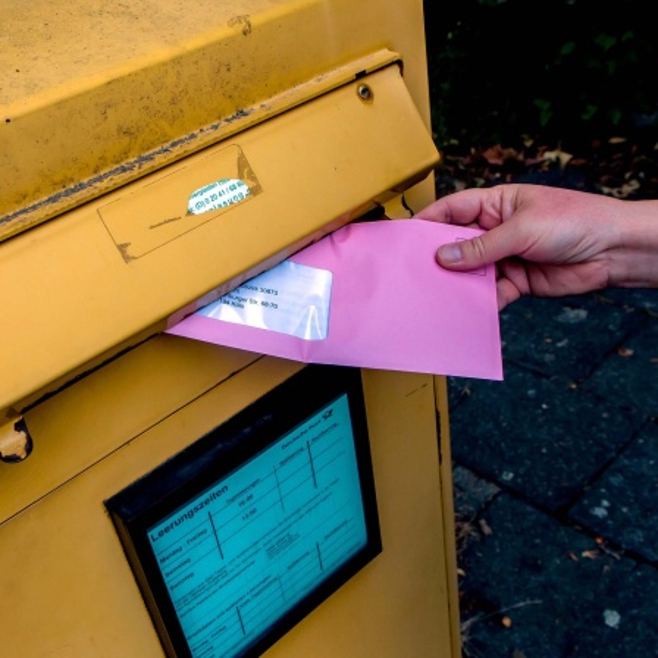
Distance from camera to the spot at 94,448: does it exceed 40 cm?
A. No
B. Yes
B.
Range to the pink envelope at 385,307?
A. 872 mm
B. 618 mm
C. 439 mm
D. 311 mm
A.
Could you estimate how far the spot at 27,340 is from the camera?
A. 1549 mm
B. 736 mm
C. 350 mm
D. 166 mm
B.
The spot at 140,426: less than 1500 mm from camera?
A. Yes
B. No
A.
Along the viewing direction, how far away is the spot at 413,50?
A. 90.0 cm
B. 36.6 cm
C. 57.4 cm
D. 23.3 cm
A.
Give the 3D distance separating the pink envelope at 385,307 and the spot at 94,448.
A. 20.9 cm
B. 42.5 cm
A.
